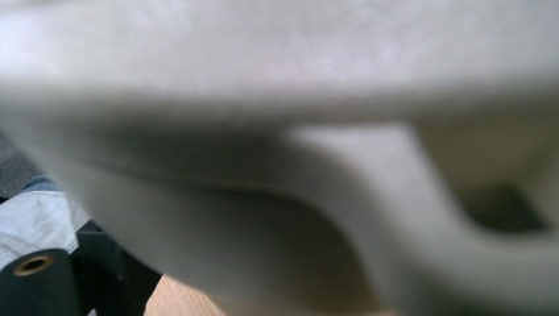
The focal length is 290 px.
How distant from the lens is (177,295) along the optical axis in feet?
0.424

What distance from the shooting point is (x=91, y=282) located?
2.58 inches

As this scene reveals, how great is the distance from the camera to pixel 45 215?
0.266m

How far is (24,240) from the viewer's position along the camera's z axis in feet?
0.797

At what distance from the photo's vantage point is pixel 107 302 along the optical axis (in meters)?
0.066

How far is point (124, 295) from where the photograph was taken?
66 mm

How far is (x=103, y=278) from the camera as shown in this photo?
6.6 cm

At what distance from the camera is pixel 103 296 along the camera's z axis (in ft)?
0.217

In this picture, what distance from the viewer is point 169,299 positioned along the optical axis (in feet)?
0.421
